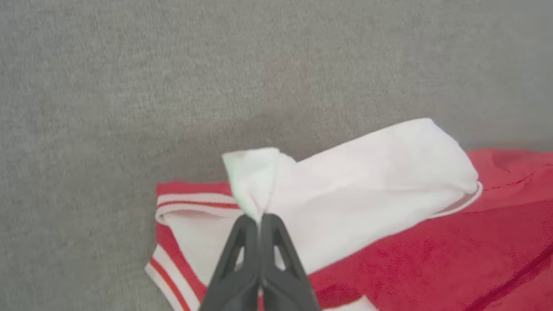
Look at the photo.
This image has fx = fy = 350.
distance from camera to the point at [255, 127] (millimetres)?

246

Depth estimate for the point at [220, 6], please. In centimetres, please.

27.3

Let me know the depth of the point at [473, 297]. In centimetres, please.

26.6

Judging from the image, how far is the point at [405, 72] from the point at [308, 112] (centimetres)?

11.0

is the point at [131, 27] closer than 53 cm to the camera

yes

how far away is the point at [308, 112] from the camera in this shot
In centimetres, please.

26.6

